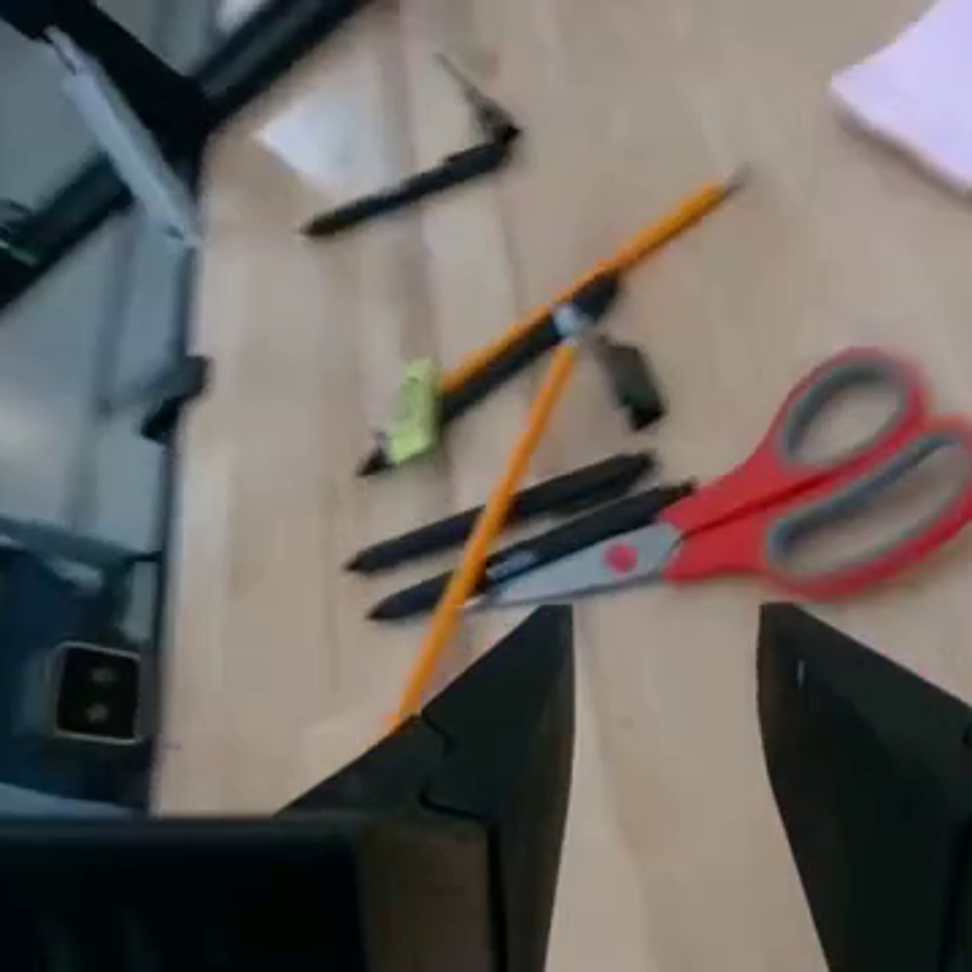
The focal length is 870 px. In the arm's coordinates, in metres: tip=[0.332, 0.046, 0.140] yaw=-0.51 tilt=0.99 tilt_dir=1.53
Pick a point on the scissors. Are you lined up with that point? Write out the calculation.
Scissors: pixel (792, 495)
Where the gripper would land if it went straight down: (949, 791)
Gap right in the image ≈ -0.026 m
Gap up in the image ≈ 0.085 m
Image right, in the arm's axes = (cos(yaw), sin(yaw)) = (cos(-0.51), sin(-0.51)) = (0.873, -0.488)
Image up, in the arm's axes = (-sin(yaw), cos(yaw)) = (0.488, 0.873)
Move = gap right * image right + gap up * image up = -0.026 * (0.873, -0.488) + 0.085 * (0.488, 0.873) = (0.019, 0.087) m
New position = tip + move = (0.332, 0.046) + (0.019, 0.087) = (0.351, 0.133) m
Distance to move = sqrt(0.019^2 + 0.087^2) = 0.089 m
Lined up (within 0.02 m)? 0.089 >= 0.02, so no
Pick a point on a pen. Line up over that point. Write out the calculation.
Pen: pixel (630, 514)
Where the gripper would land if it went straight down: (949, 791)
Gap right in the image ≈ -0.081 m
Gap up in the image ≈ 0.093 m
Image right, in the arm's axes = (cos(yaw), sin(yaw)) = (cos(-0.51), sin(-0.51)) = (0.873, -0.488)
Image up, in the arm's axes = (-sin(yaw), cos(yaw)) = (0.488, 0.873)
Move = gap right * image right + gap up * image up = -0.081 * (0.873, -0.488) + 0.093 * (0.488, 0.873) = (-0.025, 0.121) m
New position = tip + move = (0.332, 0.046) + (-0.025, 0.121) = (0.307, 0.167) m
Distance to move = sqrt((-0.025)^2 + 0.121^2) = 0.124 m
Lined up before moving (within 0.02 m)? 0.124 >= 0.02, so no
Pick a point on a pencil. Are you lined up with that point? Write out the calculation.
Pencil: pixel (468, 576)
Where the gripper would land if it went straight down: (949, 791)
Gap right in the image ≈ -0.144 m
Gap up in the image ≈ 0.084 m
Image right, in the arm's axes = (cos(yaw), sin(yaw)) = (cos(-0.51), sin(-0.51)) = (0.873, -0.488)
Image up, in the arm's axes = (-sin(yaw), cos(yaw)) = (0.488, 0.873)
Move = gap right * image right + gap up * image up = -0.144 * (0.873, -0.488) + 0.084 * (0.488, 0.873) = (-0.085, 0.144) m
New position = tip + move = (0.332, 0.046) + (-0.085, 0.144) = (0.247, 0.190) m
Distance to move = sqrt((-0.085)^2 + 0.144^2) = 0.167 m
Lined up (within 0.02 m)? 0.167 >= 0.02, so no
